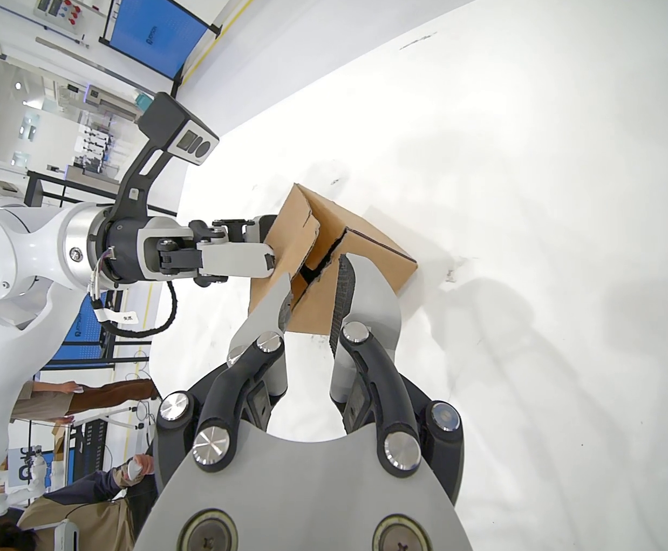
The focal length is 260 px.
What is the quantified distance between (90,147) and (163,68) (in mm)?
1554

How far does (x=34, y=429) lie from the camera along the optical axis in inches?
96.74

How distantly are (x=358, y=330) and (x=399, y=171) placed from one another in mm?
189

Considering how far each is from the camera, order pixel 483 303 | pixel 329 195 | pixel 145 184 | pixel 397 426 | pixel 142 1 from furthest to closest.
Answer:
pixel 142 1 → pixel 329 195 → pixel 145 184 → pixel 483 303 → pixel 397 426

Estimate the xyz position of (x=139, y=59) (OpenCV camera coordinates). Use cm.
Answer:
(-244.9, -273.3, 285.4)

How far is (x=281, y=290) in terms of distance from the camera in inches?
4.48

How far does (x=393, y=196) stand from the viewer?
0.232m

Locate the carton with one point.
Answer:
(319, 246)

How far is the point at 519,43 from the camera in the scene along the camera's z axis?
0.176m

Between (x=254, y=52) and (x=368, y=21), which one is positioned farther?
(x=254, y=52)

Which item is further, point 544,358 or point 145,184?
point 145,184

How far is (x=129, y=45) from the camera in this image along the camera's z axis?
2.654 metres

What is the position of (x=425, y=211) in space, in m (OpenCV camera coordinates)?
(0.070, -0.049, 0.210)

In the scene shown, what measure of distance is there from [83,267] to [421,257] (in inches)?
10.33

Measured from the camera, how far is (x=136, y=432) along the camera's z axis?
2.186 m

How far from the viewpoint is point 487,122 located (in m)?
0.187

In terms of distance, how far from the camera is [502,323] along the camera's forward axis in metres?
0.165
